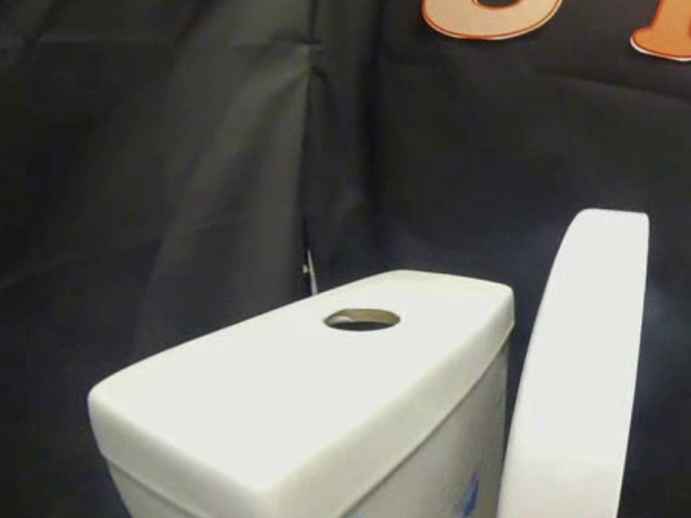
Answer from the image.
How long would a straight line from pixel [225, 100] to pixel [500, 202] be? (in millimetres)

approx 620 mm

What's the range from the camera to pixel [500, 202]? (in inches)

Pixel [500, 202] sits about 37.9 in away.

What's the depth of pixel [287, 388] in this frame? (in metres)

Depth: 0.248 m.

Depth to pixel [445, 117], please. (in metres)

I'd estimate 0.994 m.

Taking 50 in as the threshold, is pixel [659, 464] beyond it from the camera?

no

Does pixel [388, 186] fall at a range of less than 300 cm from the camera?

yes

